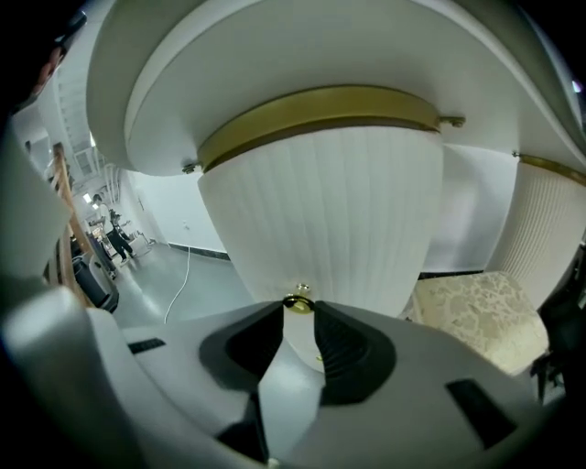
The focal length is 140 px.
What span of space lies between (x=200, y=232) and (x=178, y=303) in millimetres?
710

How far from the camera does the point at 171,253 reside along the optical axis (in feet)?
5.222

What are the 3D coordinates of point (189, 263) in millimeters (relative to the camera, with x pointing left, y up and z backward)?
(1189, -335, -1294)

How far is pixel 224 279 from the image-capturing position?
1.001 metres

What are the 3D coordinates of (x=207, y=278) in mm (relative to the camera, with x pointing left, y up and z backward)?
(770, -394, -1036)

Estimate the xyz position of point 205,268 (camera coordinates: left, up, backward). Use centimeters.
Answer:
(87.5, -34.2, -116.2)

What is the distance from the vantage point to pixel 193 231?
129.4 cm

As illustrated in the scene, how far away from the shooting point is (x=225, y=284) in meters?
0.956

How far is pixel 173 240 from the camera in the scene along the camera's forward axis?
5.512ft

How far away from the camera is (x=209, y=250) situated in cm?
134.4

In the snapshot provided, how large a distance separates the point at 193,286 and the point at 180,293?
0.448 ft

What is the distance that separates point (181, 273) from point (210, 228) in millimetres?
607

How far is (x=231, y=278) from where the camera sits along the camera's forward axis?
100.1 centimetres

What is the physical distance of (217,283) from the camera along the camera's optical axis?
975 millimetres

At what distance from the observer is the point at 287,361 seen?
0.486m
